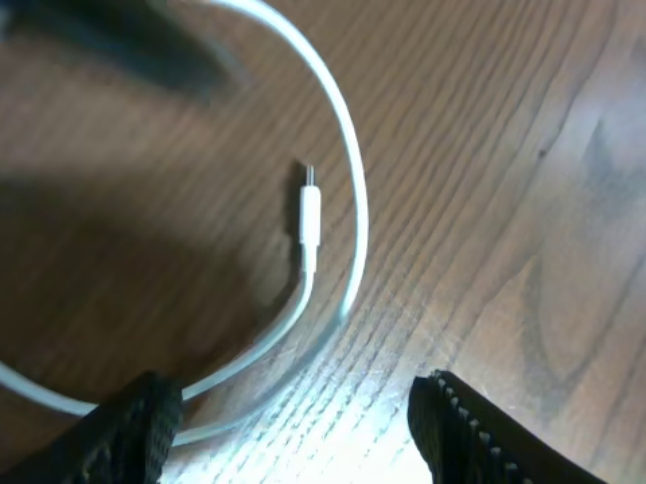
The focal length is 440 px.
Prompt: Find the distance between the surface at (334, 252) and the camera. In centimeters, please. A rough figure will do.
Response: I'd say 14 cm.

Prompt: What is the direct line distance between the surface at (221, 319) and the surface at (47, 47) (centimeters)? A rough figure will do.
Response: They're about 9 cm apart.

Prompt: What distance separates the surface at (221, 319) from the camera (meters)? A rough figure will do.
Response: Around 0.12 m.

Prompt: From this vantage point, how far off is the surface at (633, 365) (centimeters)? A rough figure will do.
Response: 19 cm from the camera.

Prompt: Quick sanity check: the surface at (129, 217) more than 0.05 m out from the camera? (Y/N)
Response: Y

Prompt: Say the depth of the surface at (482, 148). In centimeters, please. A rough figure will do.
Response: 17 cm.

